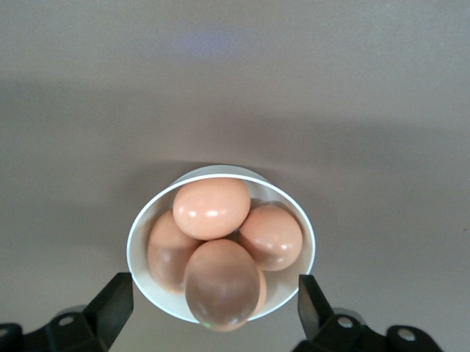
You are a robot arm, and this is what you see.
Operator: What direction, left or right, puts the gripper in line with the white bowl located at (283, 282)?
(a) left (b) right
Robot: (b)
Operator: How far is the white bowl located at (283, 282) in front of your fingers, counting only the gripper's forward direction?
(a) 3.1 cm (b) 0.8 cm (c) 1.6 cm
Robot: (a)
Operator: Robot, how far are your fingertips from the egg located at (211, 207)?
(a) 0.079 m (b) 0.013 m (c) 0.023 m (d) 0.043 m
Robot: (d)
